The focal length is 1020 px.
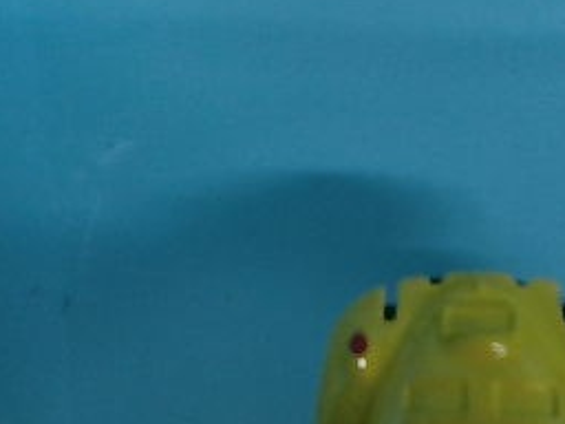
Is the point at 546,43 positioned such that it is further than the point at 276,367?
No

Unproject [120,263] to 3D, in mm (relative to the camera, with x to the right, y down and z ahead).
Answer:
(-30, 9, 193)

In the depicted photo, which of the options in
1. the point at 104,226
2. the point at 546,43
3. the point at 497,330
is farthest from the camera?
the point at 104,226

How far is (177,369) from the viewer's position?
0.650 feet

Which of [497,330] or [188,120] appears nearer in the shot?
[497,330]

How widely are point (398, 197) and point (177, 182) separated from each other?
40 mm

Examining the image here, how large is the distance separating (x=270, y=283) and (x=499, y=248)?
42 mm

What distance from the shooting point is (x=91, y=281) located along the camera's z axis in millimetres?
196

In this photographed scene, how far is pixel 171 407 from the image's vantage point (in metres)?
0.201

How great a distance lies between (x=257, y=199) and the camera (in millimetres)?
185

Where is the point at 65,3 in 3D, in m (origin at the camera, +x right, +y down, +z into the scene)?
(-0.038, -0.037, 0.180)

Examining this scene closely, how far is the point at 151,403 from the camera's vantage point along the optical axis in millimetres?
201

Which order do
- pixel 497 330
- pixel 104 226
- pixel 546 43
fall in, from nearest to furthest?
pixel 497 330
pixel 546 43
pixel 104 226

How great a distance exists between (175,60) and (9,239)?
0.047 metres

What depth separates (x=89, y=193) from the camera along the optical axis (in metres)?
0.190

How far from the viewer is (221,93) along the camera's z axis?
0.180m

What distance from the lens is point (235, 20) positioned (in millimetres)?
175

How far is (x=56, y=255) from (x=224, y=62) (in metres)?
0.049

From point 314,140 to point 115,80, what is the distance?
37 mm

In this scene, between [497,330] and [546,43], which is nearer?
[497,330]

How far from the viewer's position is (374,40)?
17.2cm

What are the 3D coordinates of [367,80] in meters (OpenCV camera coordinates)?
(0.015, -0.023, 0.174)

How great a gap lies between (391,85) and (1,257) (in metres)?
0.080
